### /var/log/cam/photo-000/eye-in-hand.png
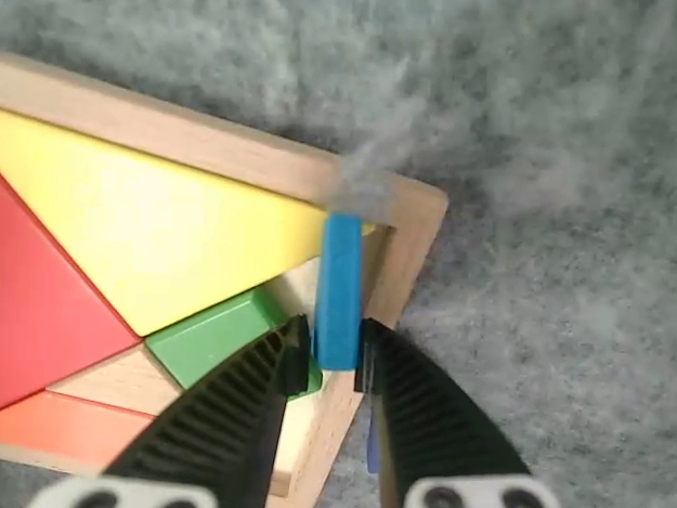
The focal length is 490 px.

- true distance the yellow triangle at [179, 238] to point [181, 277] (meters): 0.011
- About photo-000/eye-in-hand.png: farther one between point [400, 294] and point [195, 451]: point [400, 294]
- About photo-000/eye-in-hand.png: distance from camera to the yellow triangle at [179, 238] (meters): 0.119
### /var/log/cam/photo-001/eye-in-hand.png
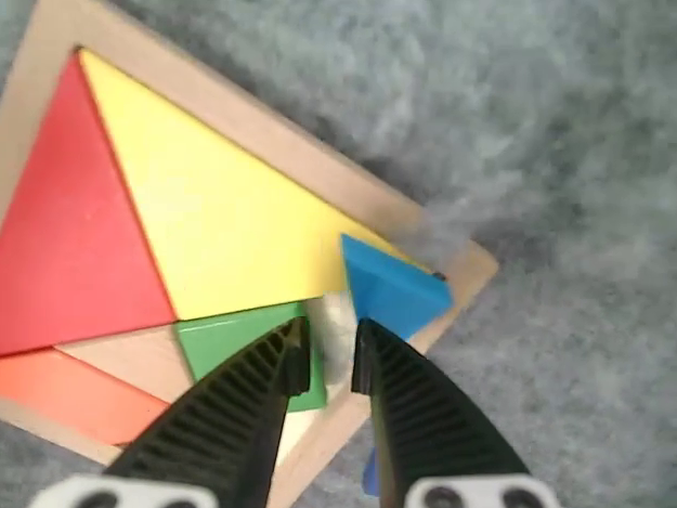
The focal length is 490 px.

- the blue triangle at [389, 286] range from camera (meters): 0.123
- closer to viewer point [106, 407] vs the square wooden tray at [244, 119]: square wooden tray at [244, 119]
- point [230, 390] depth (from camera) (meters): 0.097
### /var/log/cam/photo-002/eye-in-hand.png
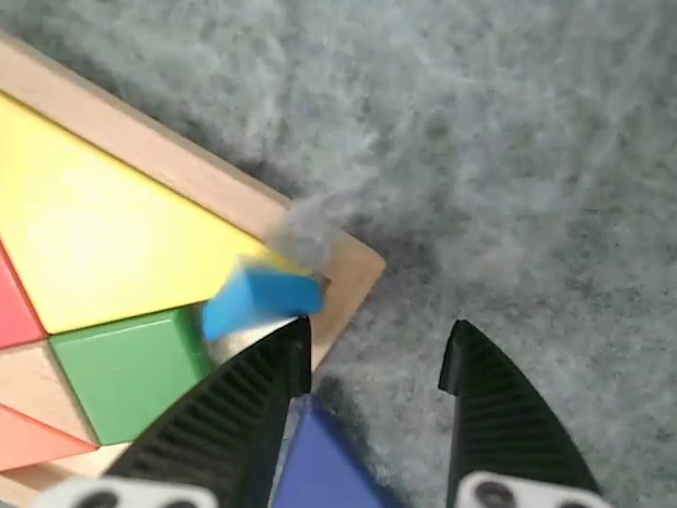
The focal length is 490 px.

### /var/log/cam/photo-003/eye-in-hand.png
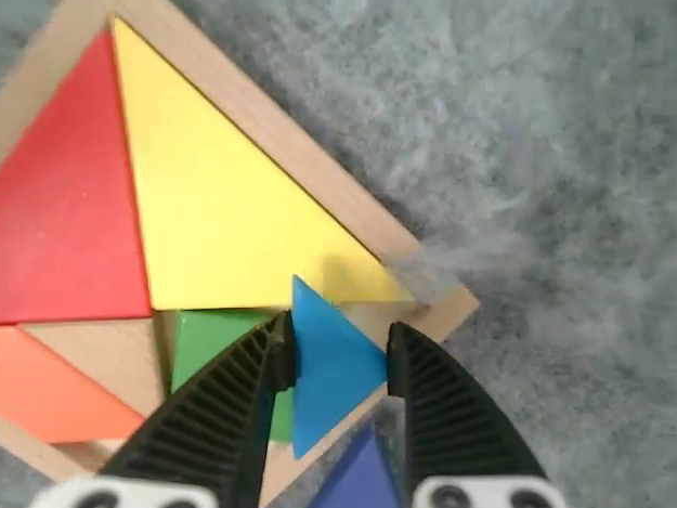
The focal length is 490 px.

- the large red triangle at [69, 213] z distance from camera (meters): 0.121
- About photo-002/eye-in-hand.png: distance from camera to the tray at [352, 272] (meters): 0.121
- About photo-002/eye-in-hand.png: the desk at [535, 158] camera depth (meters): 0.119
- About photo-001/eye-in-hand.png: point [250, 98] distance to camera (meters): 0.114
